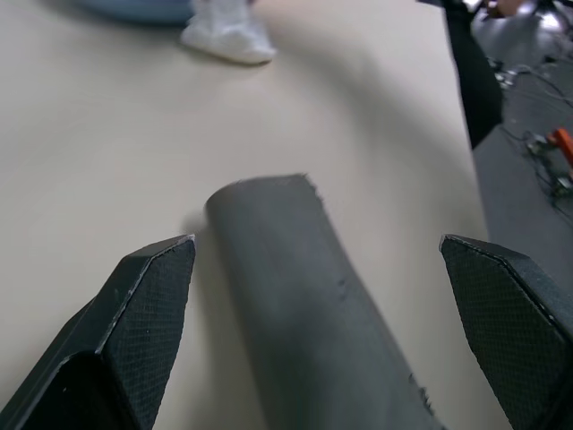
Q: Along the viewing direction, how far away is the spot at (373, 408)? Use a full sentence.
A: The spot at (373, 408) is at a depth of 11.7 centimeters.
Q: The spot at (459, 174) — depth? Use a full sentence.
A: The spot at (459, 174) appears at a camera distance of 26.4 centimeters.
Q: What's the range from the camera to the spot at (248, 265)? Use a full sentence.
A: The spot at (248, 265) is at a depth of 15.1 centimeters.
Q: Can you tell me which is farther away, the spot at (149, 345) or the spot at (186, 215)? Use a full sentence.
A: Between the spot at (149, 345) and the spot at (186, 215), the object deeper in the scene is the spot at (186, 215).
